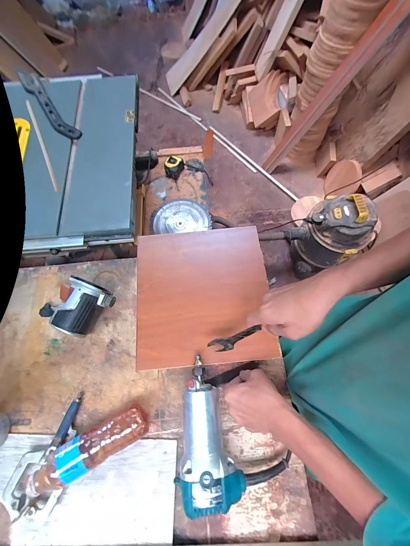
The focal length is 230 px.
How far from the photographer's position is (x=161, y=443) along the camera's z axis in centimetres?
41.5

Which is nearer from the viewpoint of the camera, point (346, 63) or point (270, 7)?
point (346, 63)

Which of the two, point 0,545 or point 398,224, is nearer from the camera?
point 0,545

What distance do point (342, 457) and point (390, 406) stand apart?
99mm

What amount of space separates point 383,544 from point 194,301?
1.259 feet

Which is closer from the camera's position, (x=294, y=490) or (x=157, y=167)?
(x=294, y=490)

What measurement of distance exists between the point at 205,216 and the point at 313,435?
0.77 metres

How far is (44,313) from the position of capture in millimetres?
429

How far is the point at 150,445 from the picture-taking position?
0.41 m

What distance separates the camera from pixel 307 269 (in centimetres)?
128.6

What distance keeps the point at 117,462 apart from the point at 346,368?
0.40 meters

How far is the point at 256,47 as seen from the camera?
1.50 m

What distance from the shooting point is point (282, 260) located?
140.6cm

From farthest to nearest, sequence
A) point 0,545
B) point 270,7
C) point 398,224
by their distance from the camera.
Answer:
point 270,7
point 398,224
point 0,545

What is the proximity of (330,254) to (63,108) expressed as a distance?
1.22m

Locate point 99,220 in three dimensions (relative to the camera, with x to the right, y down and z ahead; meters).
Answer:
(-0.259, -0.129, 0.574)

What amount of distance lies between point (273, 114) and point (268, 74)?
0.23 meters

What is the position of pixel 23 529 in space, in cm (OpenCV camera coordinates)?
(-29.3, 41.5, 37.7)

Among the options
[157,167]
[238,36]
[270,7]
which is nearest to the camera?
[157,167]

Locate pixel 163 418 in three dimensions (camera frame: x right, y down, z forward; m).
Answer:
(-0.077, 0.269, 0.431)

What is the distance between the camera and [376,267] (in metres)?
0.28

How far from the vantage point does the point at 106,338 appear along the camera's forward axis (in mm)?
483

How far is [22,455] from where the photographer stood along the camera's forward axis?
0.41m
